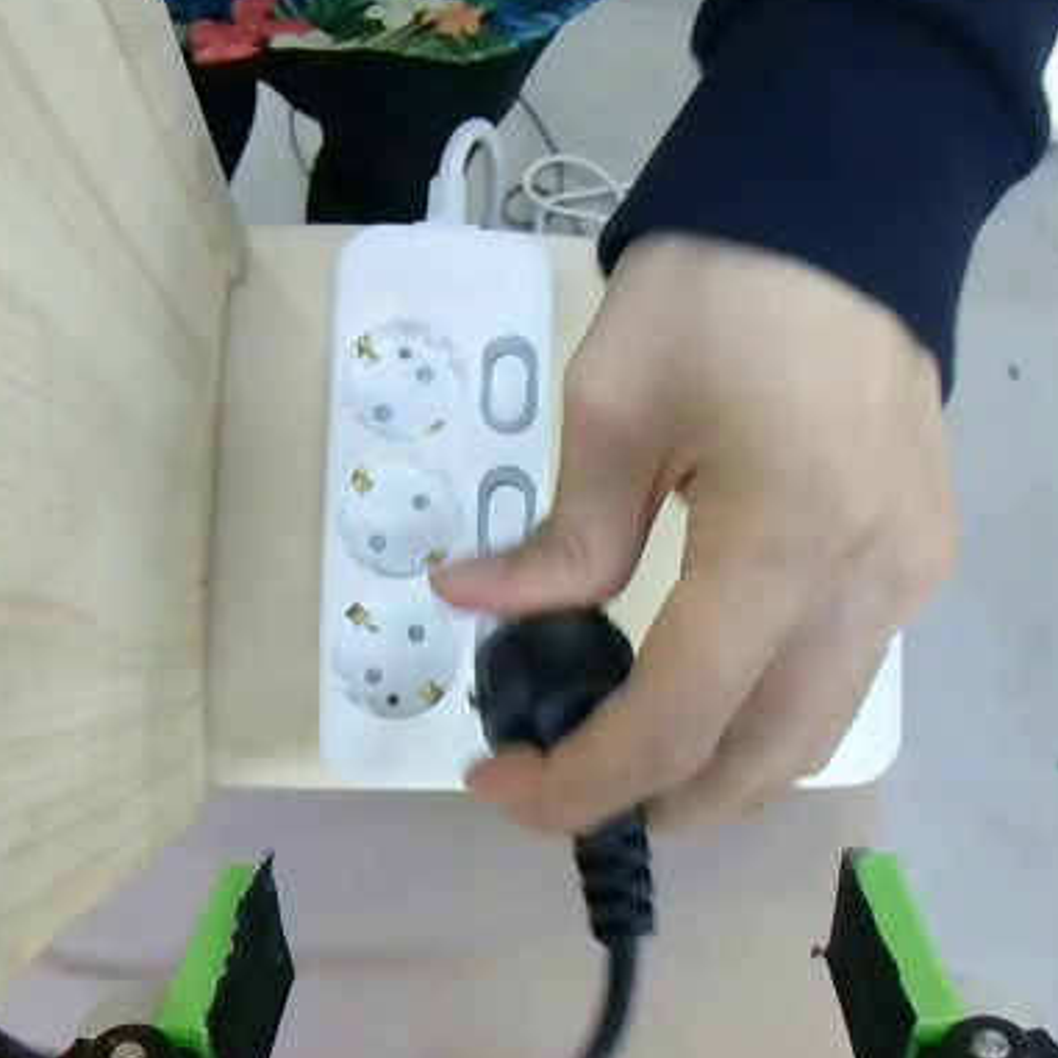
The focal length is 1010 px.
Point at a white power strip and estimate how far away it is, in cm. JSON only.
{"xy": [440, 448], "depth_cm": 30.6}
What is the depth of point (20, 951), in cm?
15.5
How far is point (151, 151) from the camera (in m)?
0.217
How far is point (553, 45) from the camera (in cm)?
135.5
